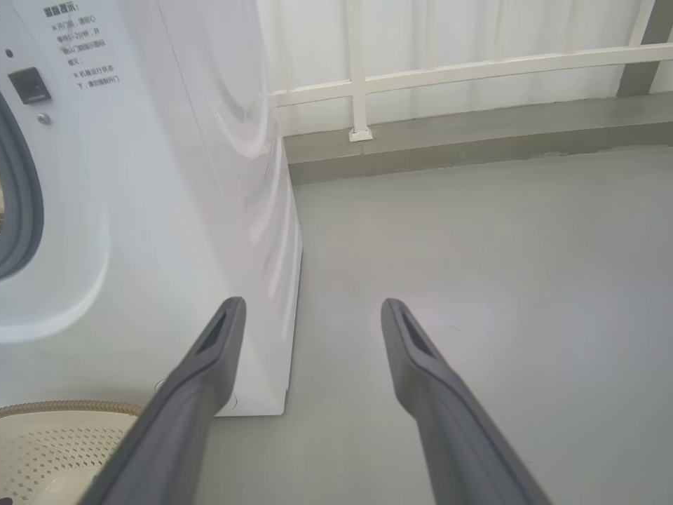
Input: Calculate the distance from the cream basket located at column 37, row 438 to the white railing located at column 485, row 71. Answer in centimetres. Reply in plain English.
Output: Close to 136.0 centimeters.
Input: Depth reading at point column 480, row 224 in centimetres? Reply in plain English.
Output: Maybe 85.1 centimeters.
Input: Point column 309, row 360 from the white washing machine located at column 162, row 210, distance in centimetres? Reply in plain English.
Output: Straight line: 38.8 centimeters.
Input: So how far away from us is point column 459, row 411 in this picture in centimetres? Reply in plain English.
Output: 7.1 centimeters.
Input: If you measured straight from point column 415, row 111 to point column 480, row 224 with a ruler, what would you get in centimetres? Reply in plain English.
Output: I'd say 58.6 centimeters.
